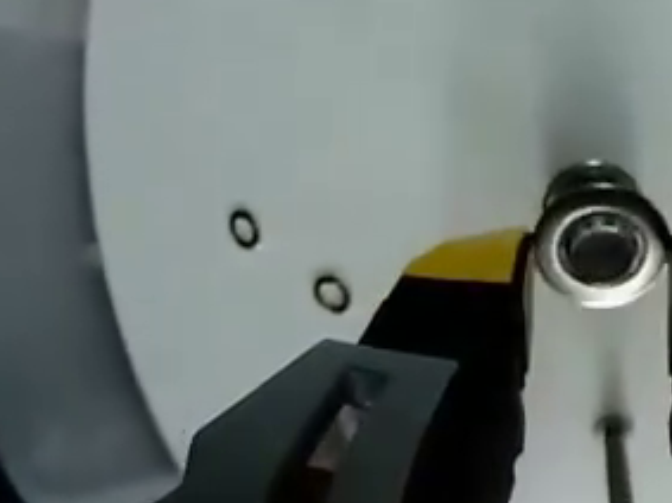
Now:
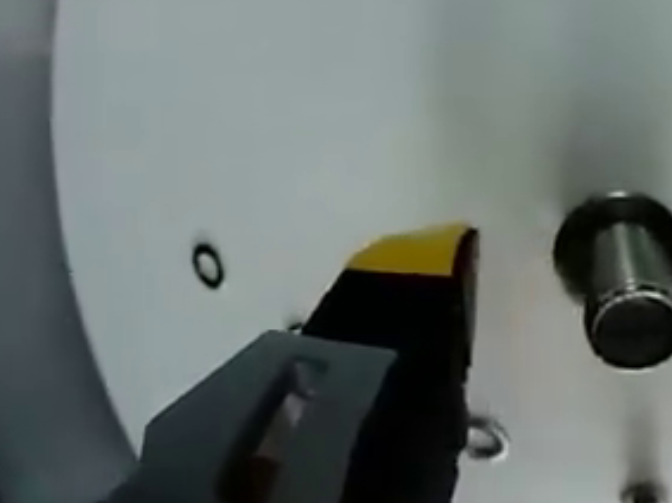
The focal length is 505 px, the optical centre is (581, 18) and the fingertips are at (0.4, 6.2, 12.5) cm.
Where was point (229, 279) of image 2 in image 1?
[264, 239]
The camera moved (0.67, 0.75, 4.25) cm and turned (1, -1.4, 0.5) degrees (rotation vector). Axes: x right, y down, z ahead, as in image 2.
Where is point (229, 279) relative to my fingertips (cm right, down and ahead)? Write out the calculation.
Same point in image 1: (264, 239)
Lens distortion: too large to triangulate
Depth by eye ≈ 14.0 cm
Right of the camera ≈ -13.6 cm
Down from the camera ≈ 10.1 cm
From the fingertips = (right, down, depth) − fingertips = (-13.6, 10.1, 14.0) − (0.4, 6.2, 12.5) = (-14.0, 3.9, 1.5) cm
Between the fingers? no
